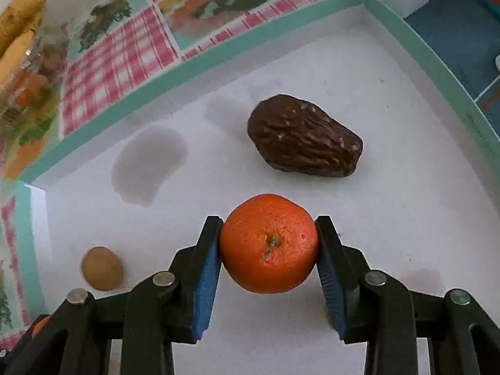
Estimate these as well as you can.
Determine whether the dark wrinkled fruit seen at (294, 135) is wider than 74 millimeters.
A) No B) Yes
-> A
Estimate the real-world distance between the white tray seen at (428, 214) and the dark wrinkled fruit seen at (294, 135).
A) 80 millimeters B) 137 millimeters C) 236 millimeters
-> A
Sanity check: how long is the dark wrinkled fruit seen at (294, 135) really?
A) 38 millimeters B) 54 millimeters C) 78 millimeters D) 26 millimeters
-> B
